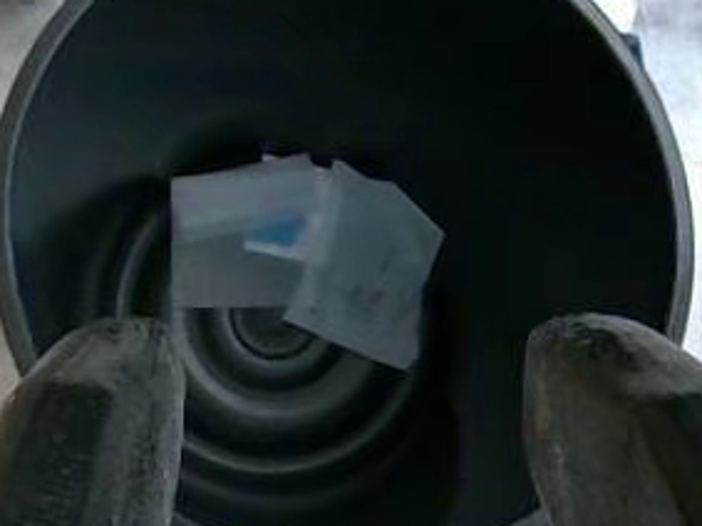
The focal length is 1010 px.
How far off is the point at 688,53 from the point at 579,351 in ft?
2.406

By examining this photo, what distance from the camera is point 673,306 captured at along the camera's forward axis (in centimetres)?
42.9

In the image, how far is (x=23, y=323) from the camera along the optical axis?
36.0cm

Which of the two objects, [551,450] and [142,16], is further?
[142,16]

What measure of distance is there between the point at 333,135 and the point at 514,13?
0.184 metres

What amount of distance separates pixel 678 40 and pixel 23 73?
55.0 cm

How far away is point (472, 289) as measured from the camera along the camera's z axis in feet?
1.989

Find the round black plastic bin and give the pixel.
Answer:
(333, 21)

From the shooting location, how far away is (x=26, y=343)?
35.9cm

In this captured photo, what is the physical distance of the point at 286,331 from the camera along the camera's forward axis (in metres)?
0.623

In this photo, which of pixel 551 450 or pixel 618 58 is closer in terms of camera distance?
pixel 551 450

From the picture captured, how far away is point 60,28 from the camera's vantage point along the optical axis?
37.9 cm

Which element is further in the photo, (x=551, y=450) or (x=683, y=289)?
(x=683, y=289)

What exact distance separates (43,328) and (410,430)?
0.833ft

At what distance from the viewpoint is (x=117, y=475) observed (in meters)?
0.067

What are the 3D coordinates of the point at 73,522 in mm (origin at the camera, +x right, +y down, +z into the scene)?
(-18, 16, 62)

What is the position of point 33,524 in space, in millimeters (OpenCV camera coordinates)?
(-20, 16, 61)

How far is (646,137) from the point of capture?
0.443 m
